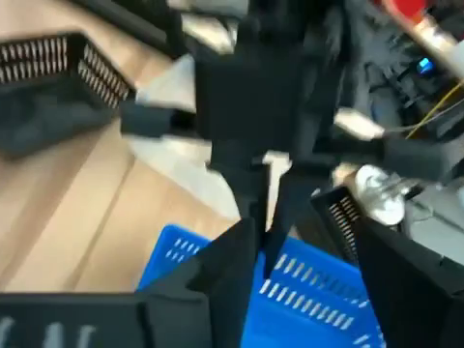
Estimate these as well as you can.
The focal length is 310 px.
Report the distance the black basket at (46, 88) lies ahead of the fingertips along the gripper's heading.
roughly 27.8 centimetres

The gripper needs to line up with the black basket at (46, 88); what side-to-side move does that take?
left by 27.8 centimetres

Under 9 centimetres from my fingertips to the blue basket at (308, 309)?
no

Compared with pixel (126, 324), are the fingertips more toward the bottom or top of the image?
top

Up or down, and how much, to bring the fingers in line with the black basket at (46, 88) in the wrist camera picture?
up by 2.4 centimetres

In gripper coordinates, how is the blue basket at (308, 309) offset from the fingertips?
right by 1.5 centimetres, then down by 12.5 centimetres, then forward by 9.2 centimetres

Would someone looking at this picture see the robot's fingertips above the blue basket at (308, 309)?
yes

